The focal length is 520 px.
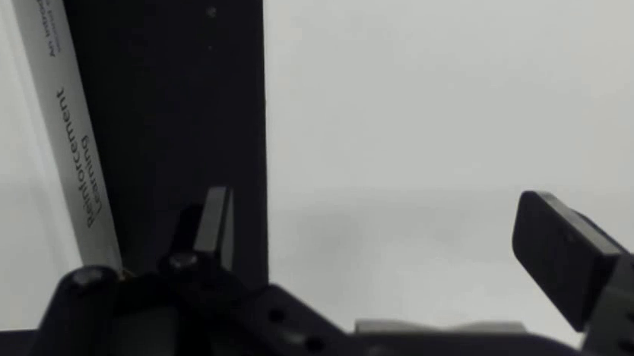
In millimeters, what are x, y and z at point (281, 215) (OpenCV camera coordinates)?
(-17, 18, 247)

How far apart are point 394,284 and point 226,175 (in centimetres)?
10.6

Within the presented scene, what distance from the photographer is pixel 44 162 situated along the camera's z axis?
0.582 feet

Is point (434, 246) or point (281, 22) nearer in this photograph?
point (281, 22)

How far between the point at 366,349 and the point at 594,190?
210mm

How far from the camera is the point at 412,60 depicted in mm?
215

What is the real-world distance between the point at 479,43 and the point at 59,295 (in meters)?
0.18

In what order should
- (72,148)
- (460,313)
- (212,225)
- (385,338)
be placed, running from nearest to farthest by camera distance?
1. (385,338)
2. (212,225)
3. (72,148)
4. (460,313)

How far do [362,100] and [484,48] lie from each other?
0.05 meters

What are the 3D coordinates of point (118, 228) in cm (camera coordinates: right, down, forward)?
(-9.4, 2.4, 24.1)

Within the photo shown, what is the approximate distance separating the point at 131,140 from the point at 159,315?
129mm

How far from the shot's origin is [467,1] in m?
0.20

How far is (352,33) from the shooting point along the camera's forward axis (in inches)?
8.13

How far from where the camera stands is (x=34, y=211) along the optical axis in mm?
187

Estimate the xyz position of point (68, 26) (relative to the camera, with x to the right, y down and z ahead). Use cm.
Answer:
(-9.5, -5.8, 18.8)

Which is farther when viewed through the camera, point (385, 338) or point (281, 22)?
point (281, 22)

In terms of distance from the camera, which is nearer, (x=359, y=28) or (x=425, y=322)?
(x=359, y=28)

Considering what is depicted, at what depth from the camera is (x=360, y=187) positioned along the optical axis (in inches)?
9.60

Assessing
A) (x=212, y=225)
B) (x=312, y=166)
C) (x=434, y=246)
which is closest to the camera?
(x=212, y=225)

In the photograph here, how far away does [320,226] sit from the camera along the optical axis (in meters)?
0.25

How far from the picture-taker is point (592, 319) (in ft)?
0.32

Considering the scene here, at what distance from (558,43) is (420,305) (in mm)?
146

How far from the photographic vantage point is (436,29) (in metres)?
0.21
